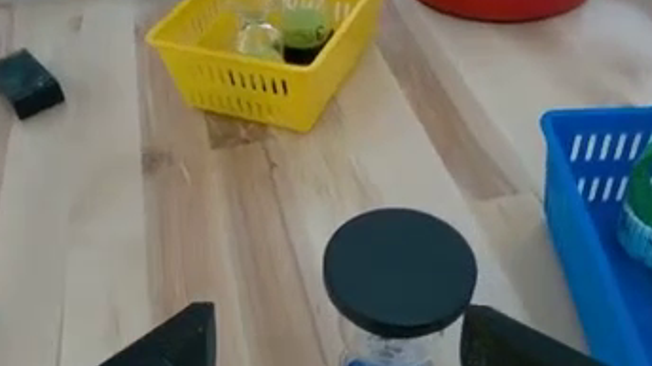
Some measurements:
[request] If you slide a card upward over the picture from the bottom, which of the small black block located at (25, 82) or the blue-sand hourglass disappears sooner?
[reply] the blue-sand hourglass
[request] If the camera image is displayed rotated a half-turn, which side, left or right, would the blue-sand hourglass be on relative to the small black block located at (25, 82)?
[reply] left
[request] Does moving the small black block located at (25, 82) a short way to the left in the image take it farther from the blue-sand hourglass?
[reply] yes
[request] When rendering a z-buffer whose values increase with distance from the camera, which has the larger value, the small black block located at (25, 82) or the blue-sand hourglass?
[reply] the small black block
